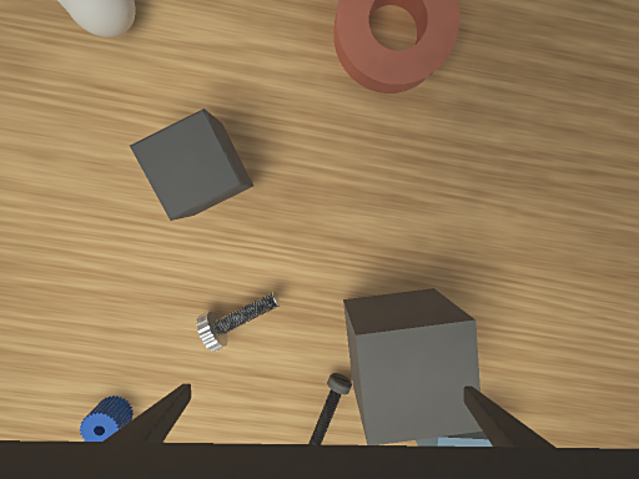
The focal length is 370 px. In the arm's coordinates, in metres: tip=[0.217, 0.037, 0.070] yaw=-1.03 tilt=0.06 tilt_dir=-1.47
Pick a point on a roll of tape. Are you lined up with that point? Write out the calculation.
Roll of tape: at (387, 64)
Going straight down, the gripper lands at: (315, 288)
Offset right in the picture ≈ 0.039 m
Offset up in the picture ≈ 0.131 m
Picture right, in the arm's axes = (cos(yaw), sin(yaw)) = (cos(-1.03), sin(-1.03)) = (0.515, -0.857)
Picture up, in the arm's axes = (-sin(yaw), cos(yaw)) = (0.857, 0.515)
Move = offset right × picture right + offset up × picture up = 0.039 × (0.515, -0.857) + 0.131 × (0.857, 0.515) = (0.132, 0.034) m
Target = tip + move = (0.217, 0.037) + (0.132, 0.034) = (0.349, 0.071) m
Length of the move = √(0.132² + 0.034²) = 0.136 m
Lined up (within 0.02 m)? 0.136 ≥ 0.02, so no
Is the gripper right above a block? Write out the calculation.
Block: at (412, 366)
Going straight down, the gripper lands at: (315, 288)
Offset right in the picture ≈ 0.045 m
Offset up in the picture ≈ -0.024 m
Picture right, in the arm's axes = (cos(yaw), sin(yaw)) = (cos(-1.03), sin(-1.03)) = (0.515, -0.857)
Picture up, in the arm's axes = (-sin(yaw), cos(yaw)) = (0.857, 0.515)
Move = offset right × picture right + offset up × picture up = 0.045 × (0.515, -0.857) + (-0.024) × (0.857, 0.515) = (0.003, -0.051) m
Target = tip + move = (0.217, 0.037) + (0.003, -0.051) = (0.220, -0.014) m
Length of the move = √(0.003² + (-0.051)²) = 0.051 m
Lined up (within 0.02 m)? 0.051 ≥ 0.02, so no
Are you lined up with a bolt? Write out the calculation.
Bolt: at (219, 328)
Going straight down, the gripper lands at: (315, 288)
Offset right in the picture ≈ -0.058 m
Offset up in the picture ≈ -0.020 m
Picture right, in the arm's axes = (cos(yaw), sin(yaw)) = (cos(-1.03), sin(-1.03)) = (0.515, -0.857)
Picture up, in the arm's axes = (-sin(yaw), cos(yaw)) = (0.857, 0.515)
Move = offset right × picture right + offset up × picture up = -0.058 × (0.515, -0.857) + (-0.020) × (0.857, 0.515) = (-0.047, 0.039) m
Target = tip + move = (0.217, 0.037) + (-0.047, 0.039) = (0.170, 0.076) m
Length of the move = √((-0.047)² + 0.039²) = 0.061 m
Lined up (within 0.02 m)? 0.061 ≥ 0.02, so no
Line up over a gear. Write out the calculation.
Gear: at (106, 419)
Going straight down, the gripper lands at: (315, 288)
Offset right in the picture ≈ -0.126 m
Offset up in the picture ≈ -0.075 m
Picture right, in the arm's axes = (cos(yaw), sin(yaw)) = (cos(-1.03), sin(-1.03)) = (0.515, -0.857)
Picture up, in the arm's axes = (-sin(yaw), cos(yaw)) = (0.857, 0.515)
Move = offset right × picture right + offset up × picture up = -0.126 × (0.515, -0.857) + (-0.075) × (0.857, 0.515) = (-0.129, 0.069) m
Target = tip + move = (0.217, 0.037) + (-0.129, 0.069) = (0.088, 0.106) m
Length of the move = √((-0.129)² + 0.069²) = 0.146 m
Lined up before moving (within 0.02 m)? 0.146 ≥ 0.02, so no
